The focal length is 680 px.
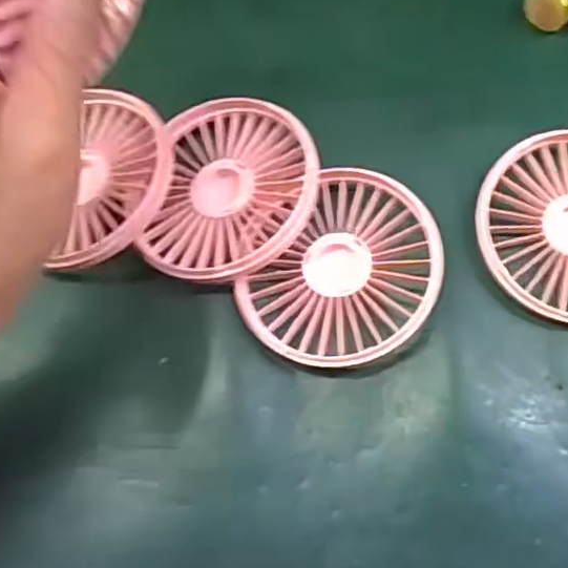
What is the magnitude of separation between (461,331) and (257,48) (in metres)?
0.173

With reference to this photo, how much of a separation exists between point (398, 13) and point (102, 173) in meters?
0.172

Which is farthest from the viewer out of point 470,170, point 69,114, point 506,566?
point 470,170

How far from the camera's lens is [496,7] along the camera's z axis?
346 mm

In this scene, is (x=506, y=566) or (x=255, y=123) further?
(x=255, y=123)

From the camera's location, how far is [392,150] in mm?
316

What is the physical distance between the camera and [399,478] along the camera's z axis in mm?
284

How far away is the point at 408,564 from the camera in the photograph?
277 millimetres

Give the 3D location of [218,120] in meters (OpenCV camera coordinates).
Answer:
(-0.031, -0.078, 0.326)

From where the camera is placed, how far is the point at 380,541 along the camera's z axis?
27.9 centimetres

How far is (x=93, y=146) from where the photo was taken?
0.321m

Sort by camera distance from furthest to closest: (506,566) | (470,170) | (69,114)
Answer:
(470,170) > (506,566) > (69,114)

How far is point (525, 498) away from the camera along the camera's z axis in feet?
0.910

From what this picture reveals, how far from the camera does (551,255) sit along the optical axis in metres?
0.297

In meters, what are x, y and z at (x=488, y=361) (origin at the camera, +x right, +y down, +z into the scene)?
(0.089, 0.034, 0.294)

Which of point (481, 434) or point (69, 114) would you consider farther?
point (481, 434)

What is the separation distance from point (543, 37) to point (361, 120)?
0.354ft

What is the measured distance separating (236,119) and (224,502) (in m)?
0.171

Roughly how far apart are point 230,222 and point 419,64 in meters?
0.127

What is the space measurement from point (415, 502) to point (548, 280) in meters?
0.112

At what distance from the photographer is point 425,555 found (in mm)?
277

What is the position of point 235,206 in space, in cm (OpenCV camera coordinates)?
(-2.1, -3.5, 30.7)

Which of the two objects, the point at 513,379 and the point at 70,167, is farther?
the point at 513,379
